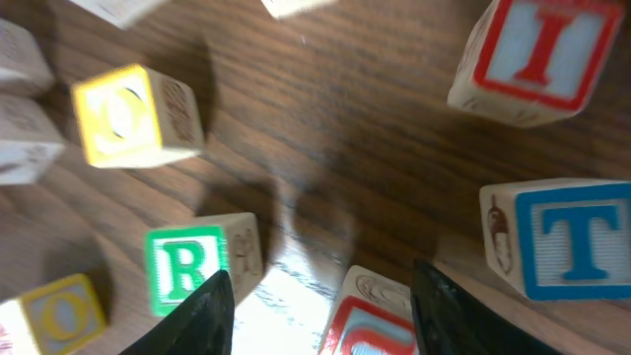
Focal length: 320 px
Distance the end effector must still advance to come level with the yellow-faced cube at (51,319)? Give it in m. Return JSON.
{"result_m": 0.019}

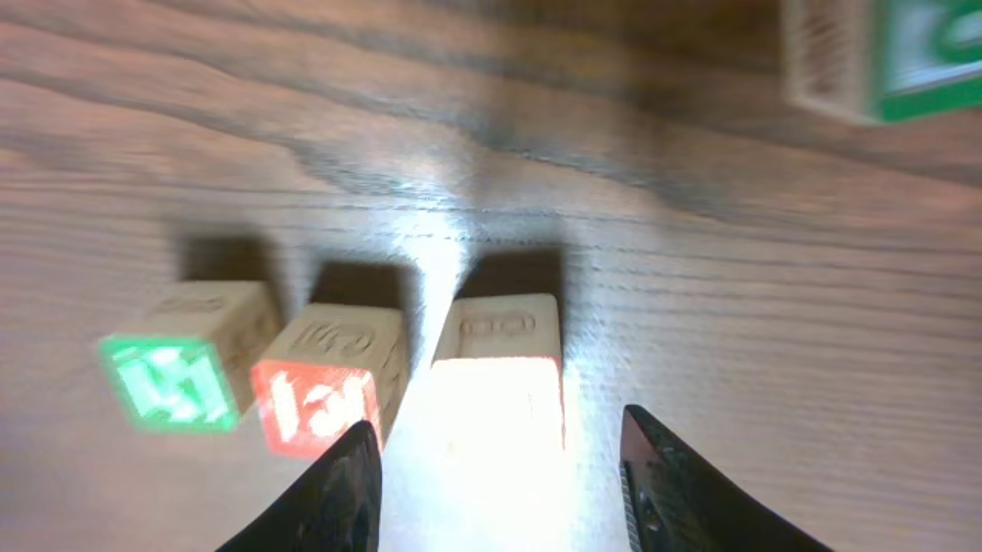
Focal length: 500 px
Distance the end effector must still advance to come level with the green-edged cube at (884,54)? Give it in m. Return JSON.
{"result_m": 0.015}

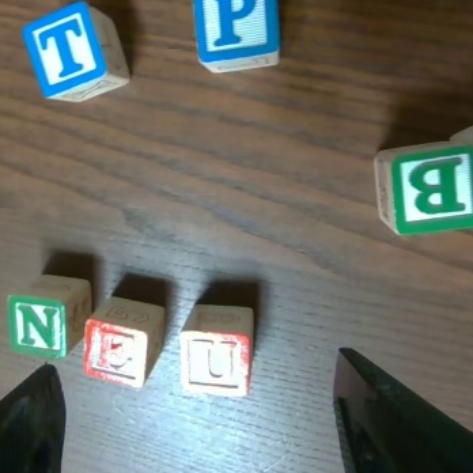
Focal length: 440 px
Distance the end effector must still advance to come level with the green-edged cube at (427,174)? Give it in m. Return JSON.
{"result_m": 0.081}

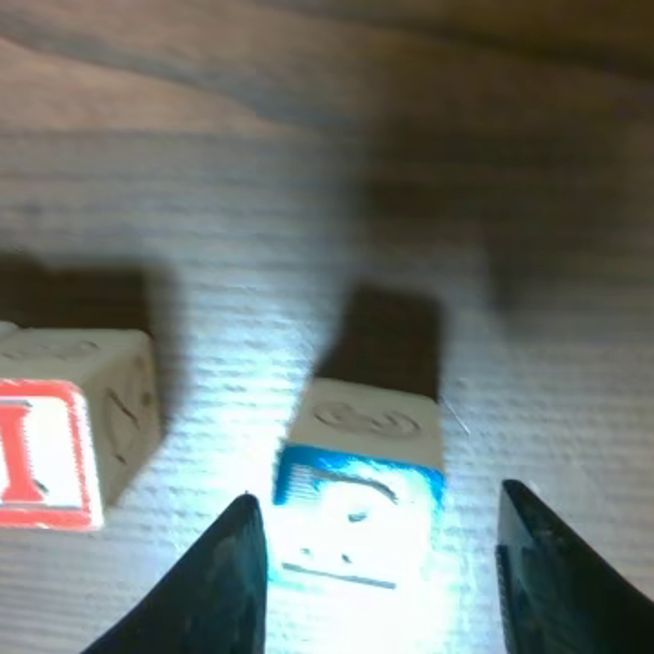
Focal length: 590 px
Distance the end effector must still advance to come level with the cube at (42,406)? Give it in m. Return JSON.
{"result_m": 0.015}

